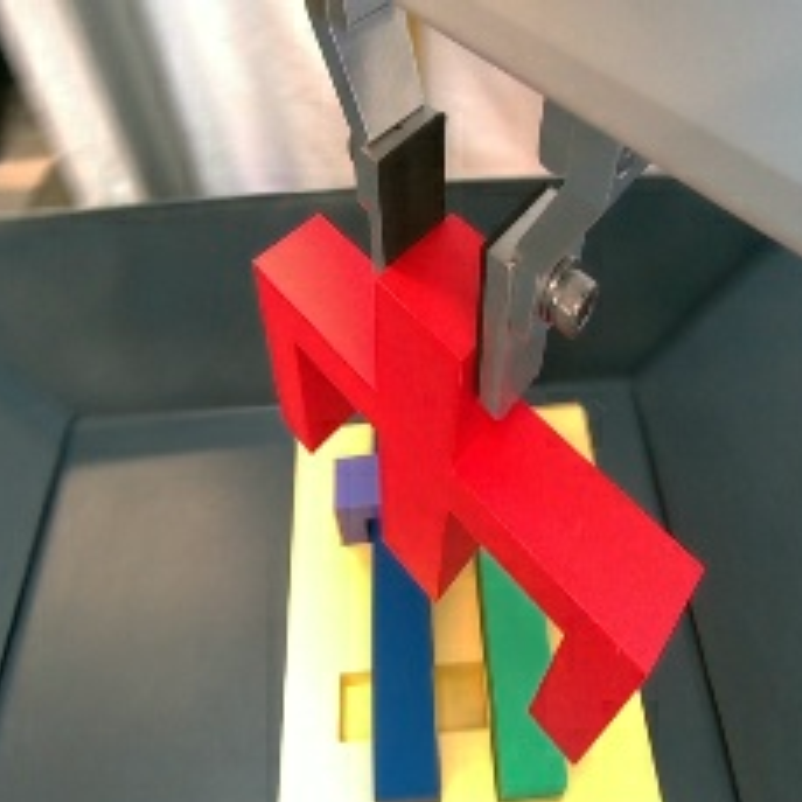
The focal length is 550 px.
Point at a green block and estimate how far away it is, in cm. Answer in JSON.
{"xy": [530, 765], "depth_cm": 30.9}
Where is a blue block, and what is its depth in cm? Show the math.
Location: (404, 726)
Opposite edges: (371, 667), (431, 664)
Size in the image = √((431 − 371)² + (667 − 664)²) = 60 px
Real size ≈ 3.6 cm
Depth = focal length × real size ÷ size in the image = 550 × 3.6 ÷ 60 = 33.0 cm
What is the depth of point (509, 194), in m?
0.411
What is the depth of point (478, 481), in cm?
15.2
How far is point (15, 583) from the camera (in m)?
0.437
